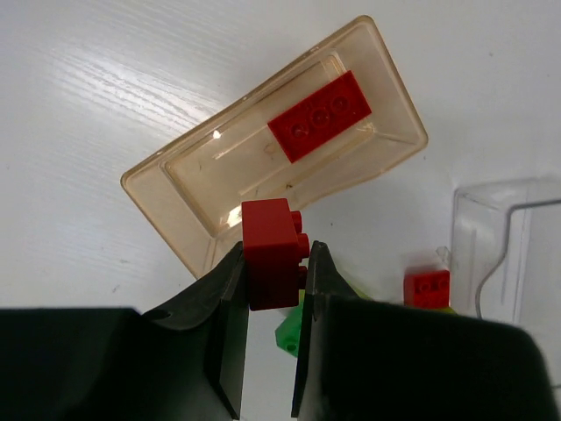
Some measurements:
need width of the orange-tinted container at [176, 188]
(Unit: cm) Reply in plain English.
Side to side, the width of the orange-tinted container at [176, 188] is about 9 cm.
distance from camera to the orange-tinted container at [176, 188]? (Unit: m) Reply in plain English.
In this image, the depth of the orange-tinted container at [176, 188] is roughly 0.25 m.
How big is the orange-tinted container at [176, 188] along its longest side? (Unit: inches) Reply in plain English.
A ruler laid along the orange-tinted container at [176, 188] would read about 8 in.
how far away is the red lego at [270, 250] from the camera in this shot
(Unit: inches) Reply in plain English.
In camera coordinates, the red lego at [270, 250] has a depth of 5 in.
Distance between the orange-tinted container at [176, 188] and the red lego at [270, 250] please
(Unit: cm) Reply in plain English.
From the orange-tinted container at [176, 188] to the red lego at [270, 250] it is 15 cm.
